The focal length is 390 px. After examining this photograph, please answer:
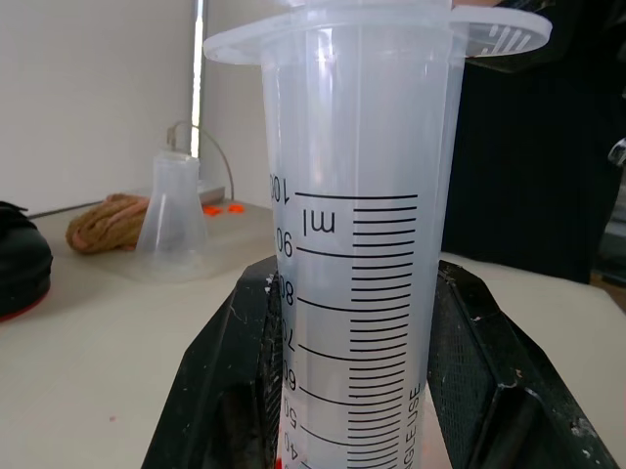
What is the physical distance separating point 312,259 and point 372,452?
0.154ft

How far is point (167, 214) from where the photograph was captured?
0.40 metres

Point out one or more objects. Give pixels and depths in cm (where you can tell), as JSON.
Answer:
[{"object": "barrel", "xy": [356, 273], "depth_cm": 7.0}, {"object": "clear flask", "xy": [171, 220]}]

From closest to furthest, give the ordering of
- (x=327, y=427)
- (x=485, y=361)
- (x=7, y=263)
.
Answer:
1. (x=485, y=361)
2. (x=327, y=427)
3. (x=7, y=263)

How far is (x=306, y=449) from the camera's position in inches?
3.46

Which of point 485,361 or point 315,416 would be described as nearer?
point 485,361

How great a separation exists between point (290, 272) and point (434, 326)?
0.03 metres

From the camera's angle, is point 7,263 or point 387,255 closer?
point 387,255

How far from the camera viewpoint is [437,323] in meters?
0.08

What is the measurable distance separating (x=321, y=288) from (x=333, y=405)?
1.06 inches

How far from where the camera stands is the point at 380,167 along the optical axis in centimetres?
6.5

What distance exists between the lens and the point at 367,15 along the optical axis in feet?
0.20

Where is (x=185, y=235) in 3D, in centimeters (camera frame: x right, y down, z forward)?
(-13.9, -0.2, 41.7)

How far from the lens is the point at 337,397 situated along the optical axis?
3.13 inches

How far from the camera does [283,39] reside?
66mm

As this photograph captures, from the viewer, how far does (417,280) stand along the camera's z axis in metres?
0.07

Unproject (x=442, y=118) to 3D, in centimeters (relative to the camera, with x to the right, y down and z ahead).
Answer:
(2.3, -2.1, 6.8)

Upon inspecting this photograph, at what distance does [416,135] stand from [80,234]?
0.46 meters
